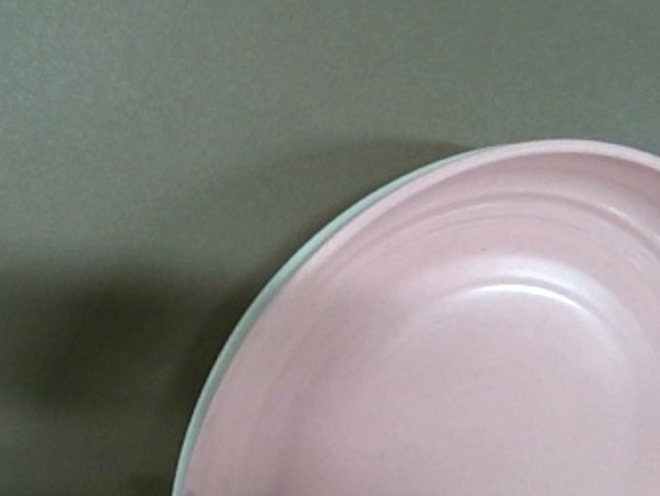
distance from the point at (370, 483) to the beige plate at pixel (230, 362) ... 60 mm
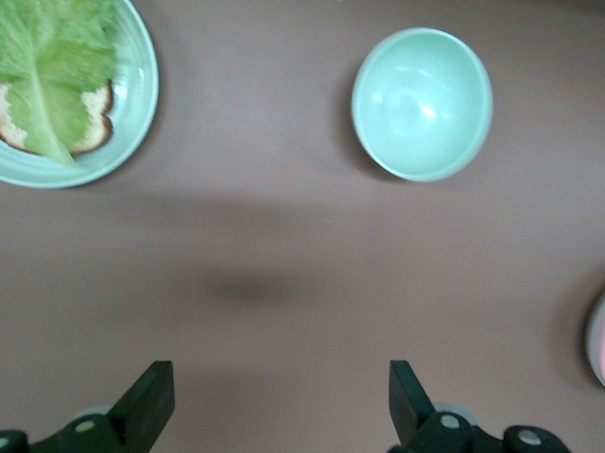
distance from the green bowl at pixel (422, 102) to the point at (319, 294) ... 234 mm
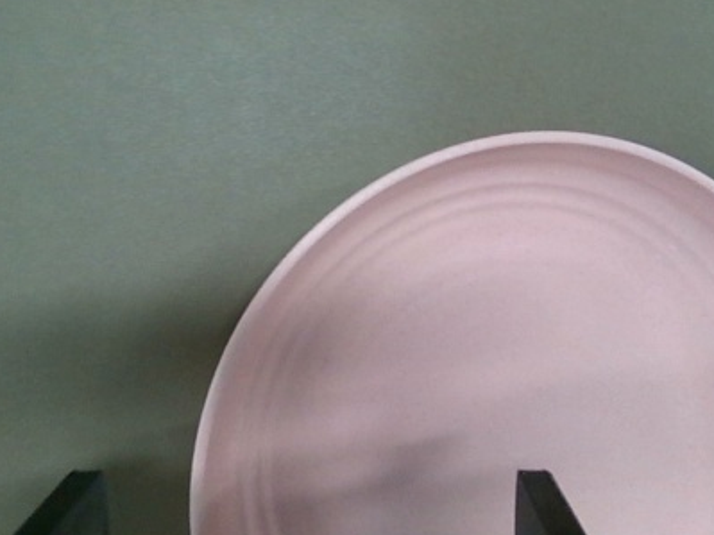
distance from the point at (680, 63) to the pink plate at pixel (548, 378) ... 112 mm
